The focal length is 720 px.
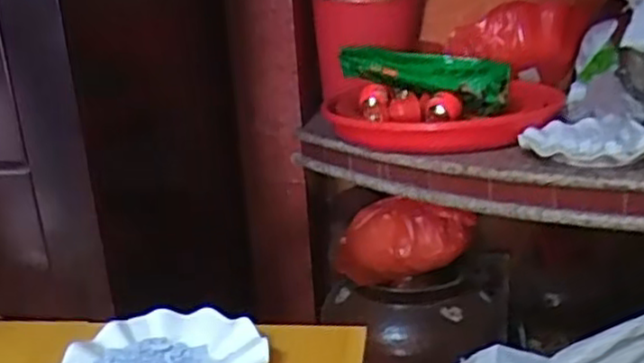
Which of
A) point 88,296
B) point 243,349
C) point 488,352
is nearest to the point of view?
point 243,349

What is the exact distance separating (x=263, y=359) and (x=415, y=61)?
646 mm

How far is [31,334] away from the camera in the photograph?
29.50 inches

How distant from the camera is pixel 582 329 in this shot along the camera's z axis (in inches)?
53.49

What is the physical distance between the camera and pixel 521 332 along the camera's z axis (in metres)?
1.346

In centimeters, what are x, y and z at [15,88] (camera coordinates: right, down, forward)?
(-30.8, -9.3, 72.0)

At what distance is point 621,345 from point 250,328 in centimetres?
59.3

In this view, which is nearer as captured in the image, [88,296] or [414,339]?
[88,296]

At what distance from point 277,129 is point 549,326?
0.629 metres

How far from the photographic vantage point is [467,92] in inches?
41.33

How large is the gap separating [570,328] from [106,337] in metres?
0.963

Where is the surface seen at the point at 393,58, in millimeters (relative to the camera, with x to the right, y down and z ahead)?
(114, -199, 1177)

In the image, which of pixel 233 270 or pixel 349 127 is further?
pixel 233 270

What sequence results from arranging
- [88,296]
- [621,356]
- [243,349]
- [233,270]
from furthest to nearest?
[233,270]
[621,356]
[88,296]
[243,349]

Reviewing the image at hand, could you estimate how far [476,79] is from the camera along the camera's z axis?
1.050 meters

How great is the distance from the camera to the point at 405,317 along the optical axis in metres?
1.147

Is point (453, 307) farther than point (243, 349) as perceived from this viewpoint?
Yes

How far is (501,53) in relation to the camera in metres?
1.170

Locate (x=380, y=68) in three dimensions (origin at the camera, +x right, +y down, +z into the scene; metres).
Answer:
(0.093, -0.179, 1.159)

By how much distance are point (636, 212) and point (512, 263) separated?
22.95 inches

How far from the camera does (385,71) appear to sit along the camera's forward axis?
1.144 m

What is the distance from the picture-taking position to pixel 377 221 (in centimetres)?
115.9

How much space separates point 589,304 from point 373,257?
457 millimetres
